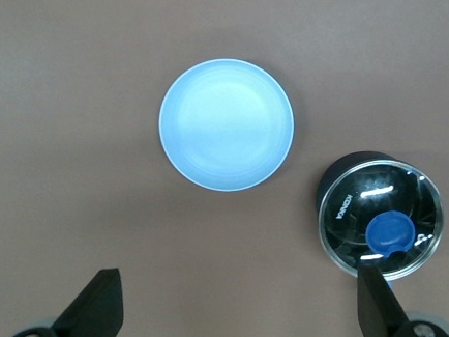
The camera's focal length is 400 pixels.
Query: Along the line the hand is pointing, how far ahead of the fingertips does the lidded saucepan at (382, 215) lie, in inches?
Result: 13.2 inches
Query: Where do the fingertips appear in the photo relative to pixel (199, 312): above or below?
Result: above
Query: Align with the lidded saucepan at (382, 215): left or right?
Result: right
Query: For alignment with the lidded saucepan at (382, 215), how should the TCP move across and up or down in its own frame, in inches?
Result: 6.4 inches to the right; 3.6 inches down
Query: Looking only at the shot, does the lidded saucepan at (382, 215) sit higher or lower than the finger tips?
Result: higher
